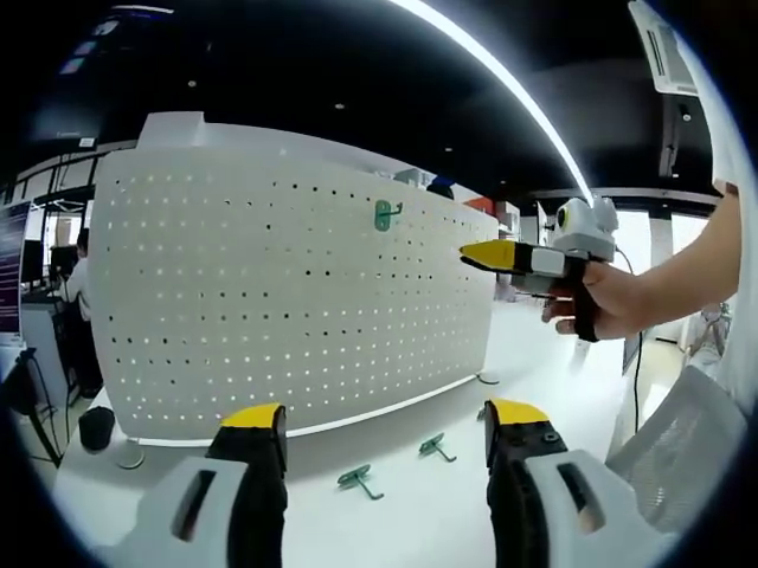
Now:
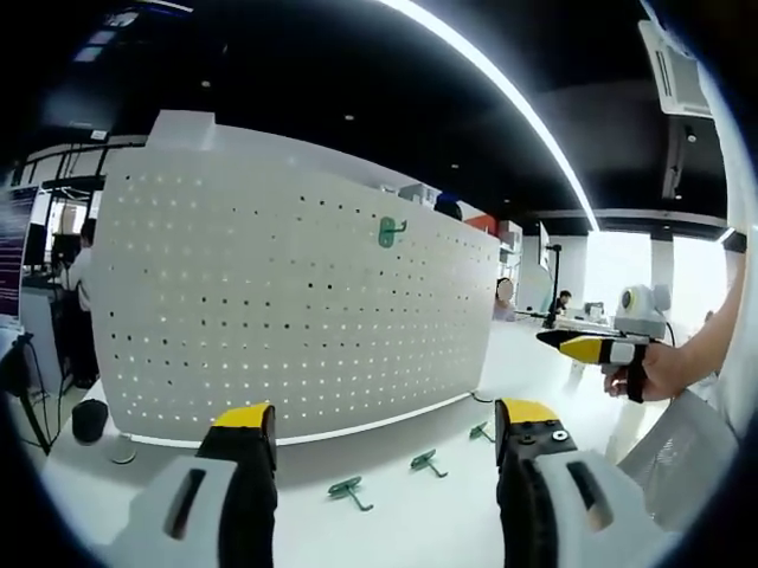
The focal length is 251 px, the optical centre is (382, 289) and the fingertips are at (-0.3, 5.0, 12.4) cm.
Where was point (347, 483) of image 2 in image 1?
[356, 472]
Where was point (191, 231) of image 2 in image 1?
[184, 227]
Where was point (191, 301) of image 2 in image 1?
[189, 297]
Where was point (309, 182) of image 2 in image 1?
[302, 170]
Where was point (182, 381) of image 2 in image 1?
[185, 379]
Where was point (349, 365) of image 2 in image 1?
[352, 351]
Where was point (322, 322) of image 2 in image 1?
[322, 309]
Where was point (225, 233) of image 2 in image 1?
[219, 227]
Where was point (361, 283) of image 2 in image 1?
[360, 268]
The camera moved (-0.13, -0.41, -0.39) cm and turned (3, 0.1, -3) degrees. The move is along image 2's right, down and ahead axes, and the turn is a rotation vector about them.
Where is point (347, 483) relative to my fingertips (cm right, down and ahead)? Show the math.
Same point in image 1: (356, 472)
Lens distortion: too large to triangulate
Depth ≈ 22.2 cm
Right of the camera ≈ -4.1 cm
Down from the camera ≈ 22.3 cm
From the fingertips = (right, down, depth) - fingertips = (-4.1, 22.3, 22.2) - (-0.3, 5.0, 12.4) = (-3.8, 17.3, 9.8) cm
If I closed now, would that point be between the fingertips? no
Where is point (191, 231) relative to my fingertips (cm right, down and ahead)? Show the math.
Same point in image 1: (184, 227)
Lens distortion: too large to triangulate
Depth ≈ 20.9 cm
Right of the camera ≈ -20.8 cm
Down from the camera ≈ -6.3 cm
From the fingertips = (right, down, depth) - fingertips = (-20.8, -6.3, 20.9) - (-0.3, 5.0, 12.4) = (-20.5, -11.3, 8.5) cm
If I closed now, would that point be between the fingertips? no
